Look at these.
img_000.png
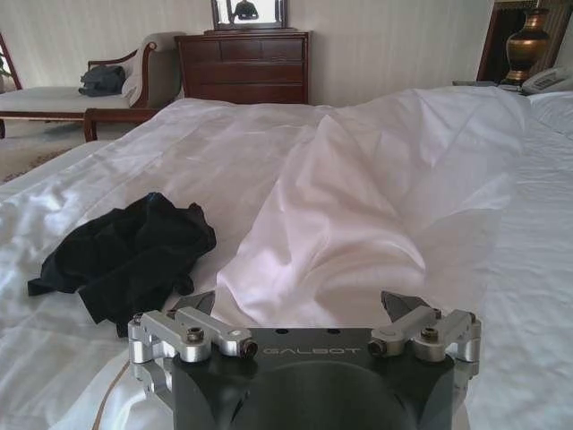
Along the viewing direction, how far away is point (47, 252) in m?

0.63

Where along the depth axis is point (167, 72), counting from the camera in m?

3.16

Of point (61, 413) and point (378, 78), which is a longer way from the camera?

point (378, 78)

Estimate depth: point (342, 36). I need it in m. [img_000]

3.25

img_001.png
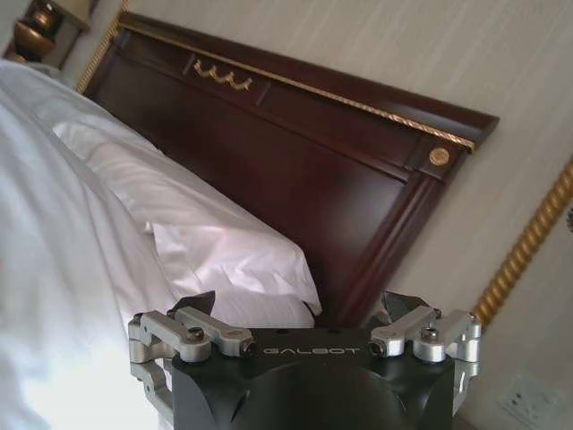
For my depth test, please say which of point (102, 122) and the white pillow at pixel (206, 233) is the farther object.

point (102, 122)

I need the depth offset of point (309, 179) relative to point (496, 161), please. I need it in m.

0.21

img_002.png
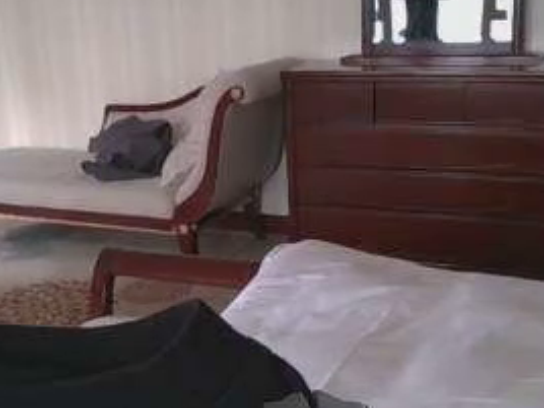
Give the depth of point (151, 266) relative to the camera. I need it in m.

1.97

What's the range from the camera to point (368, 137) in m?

3.25

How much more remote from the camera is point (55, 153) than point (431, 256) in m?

0.95

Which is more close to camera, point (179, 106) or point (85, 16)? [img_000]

point (179, 106)

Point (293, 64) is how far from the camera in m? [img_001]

1.18

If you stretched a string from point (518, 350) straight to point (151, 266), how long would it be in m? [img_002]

0.96

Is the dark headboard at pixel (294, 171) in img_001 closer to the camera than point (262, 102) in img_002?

Yes.

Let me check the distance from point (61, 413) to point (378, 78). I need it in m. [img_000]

3.58

